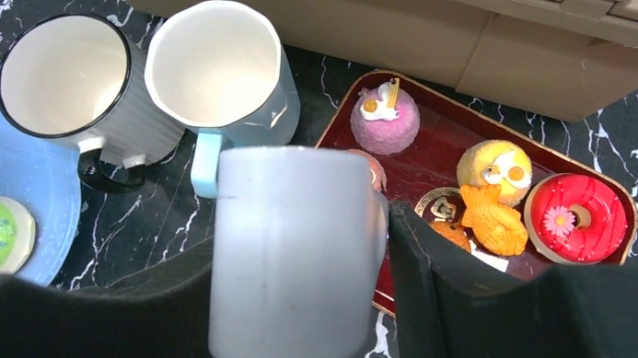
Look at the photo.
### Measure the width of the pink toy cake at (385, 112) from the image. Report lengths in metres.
For the pink toy cake at (385, 112), the width is 0.054 metres.

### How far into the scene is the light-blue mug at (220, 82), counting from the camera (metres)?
The z-distance from the camera to the light-blue mug at (220, 82) is 0.234 metres.

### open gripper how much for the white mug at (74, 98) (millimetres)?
Edge to edge, the white mug at (74, 98) spans 79 millimetres.

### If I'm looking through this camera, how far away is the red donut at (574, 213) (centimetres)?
The distance between the lens and the red donut at (574, 213) is 28.8 centimetres.

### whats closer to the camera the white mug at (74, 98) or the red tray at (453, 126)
Of the white mug at (74, 98) and the red tray at (453, 126), nearest the camera position is the white mug.

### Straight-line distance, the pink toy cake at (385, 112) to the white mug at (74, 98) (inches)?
Taking depth into account, the pink toy cake at (385, 112) and the white mug at (74, 98) are 8.2 inches apart.

